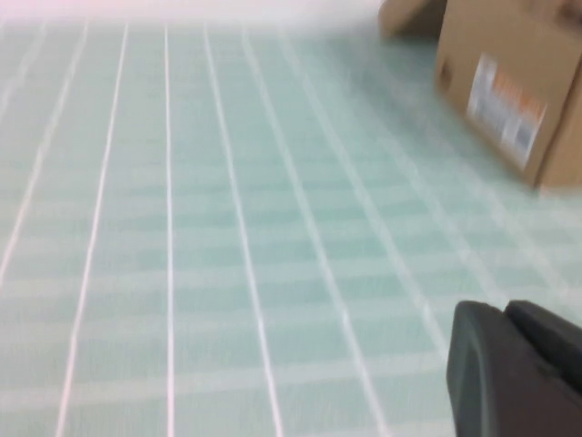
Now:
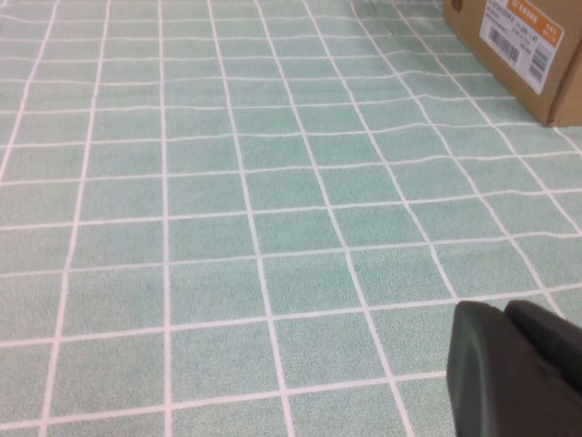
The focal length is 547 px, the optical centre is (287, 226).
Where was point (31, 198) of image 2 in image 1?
[40, 262]
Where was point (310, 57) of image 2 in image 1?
[308, 127]
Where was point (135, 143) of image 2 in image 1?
[142, 208]
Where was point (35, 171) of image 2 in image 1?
[46, 236]
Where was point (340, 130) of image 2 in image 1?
[337, 196]
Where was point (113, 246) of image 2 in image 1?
[118, 309]
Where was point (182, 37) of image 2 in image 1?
[187, 107]
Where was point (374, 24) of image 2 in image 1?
[368, 95]
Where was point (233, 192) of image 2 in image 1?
[234, 256]
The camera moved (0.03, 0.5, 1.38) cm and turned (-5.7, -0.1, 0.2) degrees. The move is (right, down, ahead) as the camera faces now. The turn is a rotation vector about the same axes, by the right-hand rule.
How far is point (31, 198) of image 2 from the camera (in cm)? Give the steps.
Same point in image 1: (40, 262)
Lens distortion: small
Without the rotation = (40, 262) rotated by (5.7, 0.1, -0.2) degrees = (42, 208)
Parallax in x = 42 − 31 = 11 px
Pixels from centre = 42 − 287 = -245 px
Depth = (focal length × move right − pixels from centre × move ahead) / parallax = (547 × 0.03 − (-245) × 1.38) / 11 = (16.41 − (-338.1)) / 11 = 354.51 / 11 = 32.2 cm
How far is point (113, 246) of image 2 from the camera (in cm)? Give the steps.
Same point in image 1: (118, 309)
Lens distortion: small
Without the rotation = (118, 309) rotated by (5.7, 0.1, -0.2) degrees = (121, 255)
Parallax in y = 255 − 246 = 9 px, too small to triangulate
Estimated depth ≈ 29.0 cm
